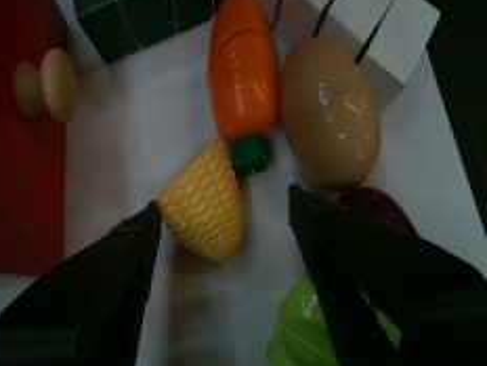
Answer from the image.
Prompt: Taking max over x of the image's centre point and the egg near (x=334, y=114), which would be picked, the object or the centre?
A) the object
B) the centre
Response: A

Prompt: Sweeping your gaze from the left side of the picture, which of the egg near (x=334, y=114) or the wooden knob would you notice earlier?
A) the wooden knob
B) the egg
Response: A

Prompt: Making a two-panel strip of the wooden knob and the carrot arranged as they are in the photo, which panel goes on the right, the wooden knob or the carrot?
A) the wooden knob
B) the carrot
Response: B

